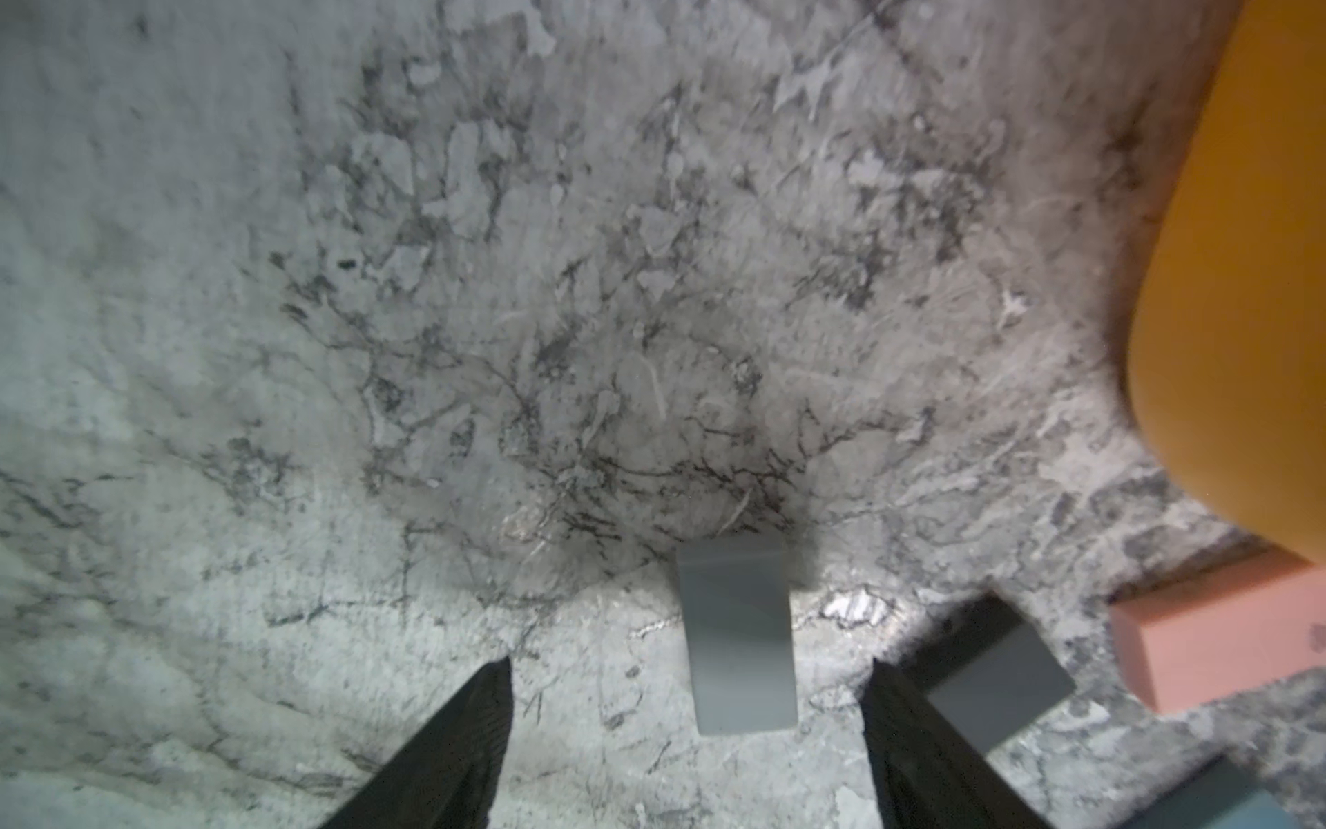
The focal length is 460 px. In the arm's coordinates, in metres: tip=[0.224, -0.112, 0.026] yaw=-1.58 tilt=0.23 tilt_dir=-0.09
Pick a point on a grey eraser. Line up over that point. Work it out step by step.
Grey eraser: at (737, 637)
Where the gripper would land: (677, 655)
Offset right in the picture ≈ 0.013 m
Offset up in the picture ≈ 0.005 m
Picture right, in the arm's axes = (cos(yaw), sin(yaw)) = (cos(-1.58), sin(-1.58)) = (-0.009, -1.000)
Picture up, in the arm's axes = (-sin(yaw), cos(yaw)) = (1.000, -0.009)
Move = offset right × picture right + offset up × picture up = 0.013 × (-0.009, -1.000) + 0.005 × (1.000, -0.009) = (0.005, -0.013) m
Target = tip + move = (0.224, -0.112) + (0.005, -0.013) = (0.229, -0.125) m
Length of the move = √(0.005² + (-0.013)²) = 0.014 m
Already lined up (within 0.02 m)? 0.014 < 0.02, so yes
